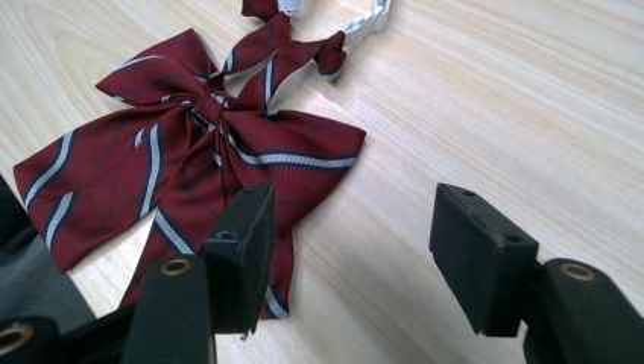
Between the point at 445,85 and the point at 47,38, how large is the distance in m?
0.235

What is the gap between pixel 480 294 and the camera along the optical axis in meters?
0.073

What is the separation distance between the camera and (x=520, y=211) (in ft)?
0.409

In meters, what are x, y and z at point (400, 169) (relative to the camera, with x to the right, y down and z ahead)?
(0.033, -0.005, 0.138)

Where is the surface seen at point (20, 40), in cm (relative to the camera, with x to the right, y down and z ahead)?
(-18.7, -8.8, 20.5)

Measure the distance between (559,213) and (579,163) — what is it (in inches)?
0.90

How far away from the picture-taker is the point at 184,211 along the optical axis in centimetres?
14.1

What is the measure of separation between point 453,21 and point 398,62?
0.036m

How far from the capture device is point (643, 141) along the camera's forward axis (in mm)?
127

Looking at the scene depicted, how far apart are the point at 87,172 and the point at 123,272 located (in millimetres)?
53

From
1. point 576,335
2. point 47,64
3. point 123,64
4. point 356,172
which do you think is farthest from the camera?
point 47,64

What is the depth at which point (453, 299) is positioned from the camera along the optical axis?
11.7 centimetres

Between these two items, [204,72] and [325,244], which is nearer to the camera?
[325,244]

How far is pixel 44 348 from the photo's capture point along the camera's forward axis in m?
0.050

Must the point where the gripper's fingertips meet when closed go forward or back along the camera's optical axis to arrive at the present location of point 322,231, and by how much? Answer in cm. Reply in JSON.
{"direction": "forward", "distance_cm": 2.0}

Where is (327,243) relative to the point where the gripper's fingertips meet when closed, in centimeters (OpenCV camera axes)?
(-0.7, 1.8, 1.8)

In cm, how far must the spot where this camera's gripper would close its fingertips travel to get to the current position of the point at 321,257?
3.0

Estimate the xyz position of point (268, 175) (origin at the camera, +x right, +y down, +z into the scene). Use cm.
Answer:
(-2.2, -0.3, 13.4)

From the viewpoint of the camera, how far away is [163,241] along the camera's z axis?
0.453 ft

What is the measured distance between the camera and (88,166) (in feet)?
0.508

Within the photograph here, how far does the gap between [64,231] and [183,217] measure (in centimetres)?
5.3

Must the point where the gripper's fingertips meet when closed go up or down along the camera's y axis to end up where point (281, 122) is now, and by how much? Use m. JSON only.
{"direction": "up", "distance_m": 0.034}

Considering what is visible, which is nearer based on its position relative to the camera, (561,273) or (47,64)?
(561,273)

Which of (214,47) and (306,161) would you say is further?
(214,47)

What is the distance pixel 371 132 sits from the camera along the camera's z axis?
146 millimetres

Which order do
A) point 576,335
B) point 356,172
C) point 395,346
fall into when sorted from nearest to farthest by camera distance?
point 576,335 < point 395,346 < point 356,172
